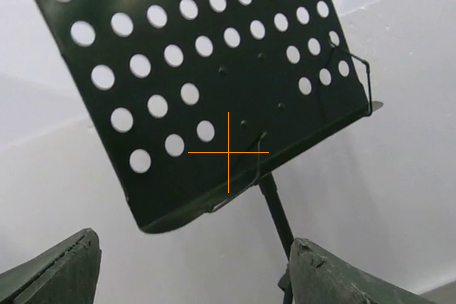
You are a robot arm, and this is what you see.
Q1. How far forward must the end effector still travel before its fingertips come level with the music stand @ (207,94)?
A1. Roughly 11.1 inches.

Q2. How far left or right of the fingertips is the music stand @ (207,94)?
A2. Right: 0.4 inches.

